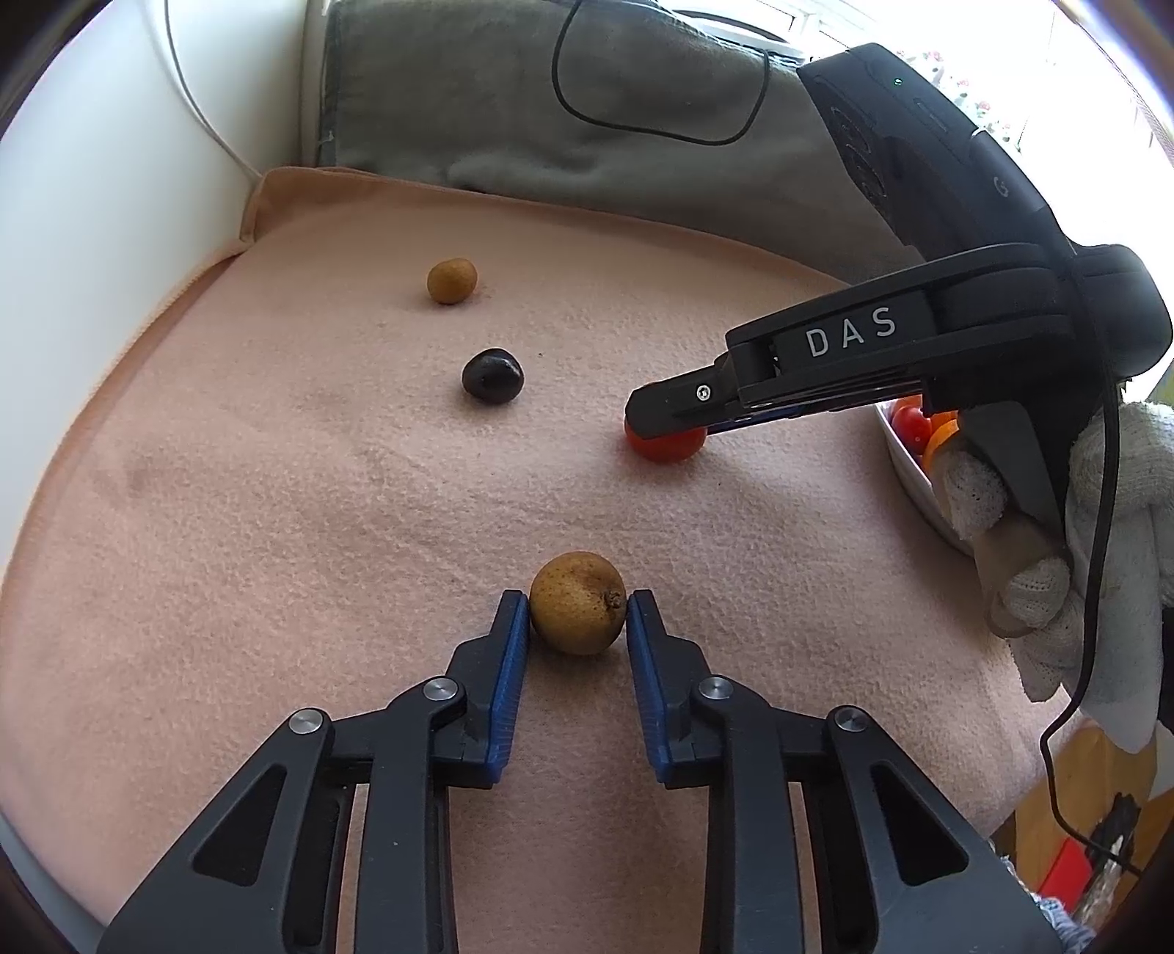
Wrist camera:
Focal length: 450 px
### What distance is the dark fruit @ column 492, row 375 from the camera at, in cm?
17 centimeters

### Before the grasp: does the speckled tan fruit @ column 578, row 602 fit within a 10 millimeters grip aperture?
no

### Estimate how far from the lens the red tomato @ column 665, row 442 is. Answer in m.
0.17 meters

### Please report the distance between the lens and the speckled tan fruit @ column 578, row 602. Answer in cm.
11 centimeters

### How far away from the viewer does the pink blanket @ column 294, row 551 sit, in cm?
12 centimeters

